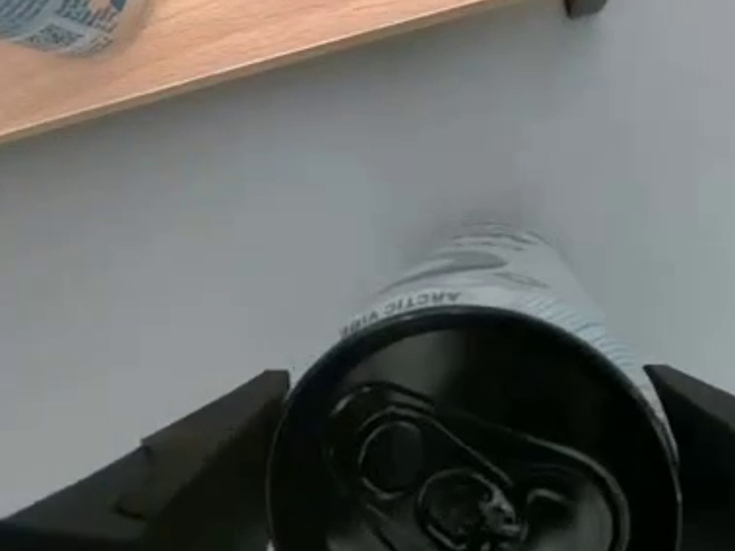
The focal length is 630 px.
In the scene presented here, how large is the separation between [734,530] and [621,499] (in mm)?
14

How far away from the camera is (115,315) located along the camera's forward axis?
0.855ft

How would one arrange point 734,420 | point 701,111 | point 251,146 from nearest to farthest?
point 734,420 → point 701,111 → point 251,146

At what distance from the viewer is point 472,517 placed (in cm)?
8.2

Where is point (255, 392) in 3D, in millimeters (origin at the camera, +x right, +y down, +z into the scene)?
(-16, 17, 92)

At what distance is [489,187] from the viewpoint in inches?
8.73

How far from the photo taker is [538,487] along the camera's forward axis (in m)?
0.08

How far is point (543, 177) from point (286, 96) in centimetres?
9.9

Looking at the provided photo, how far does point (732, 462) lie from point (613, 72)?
167mm

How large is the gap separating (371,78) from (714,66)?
11.5 cm

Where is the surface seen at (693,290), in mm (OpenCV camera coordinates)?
(112, 5, 210)

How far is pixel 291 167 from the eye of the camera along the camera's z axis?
0.778 ft

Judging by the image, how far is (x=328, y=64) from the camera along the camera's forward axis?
229 mm

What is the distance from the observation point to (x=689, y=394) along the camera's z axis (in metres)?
0.09

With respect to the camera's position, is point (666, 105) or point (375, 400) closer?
point (375, 400)

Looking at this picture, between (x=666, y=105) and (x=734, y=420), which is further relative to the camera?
(x=666, y=105)

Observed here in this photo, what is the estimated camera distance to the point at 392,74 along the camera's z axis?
22.5cm
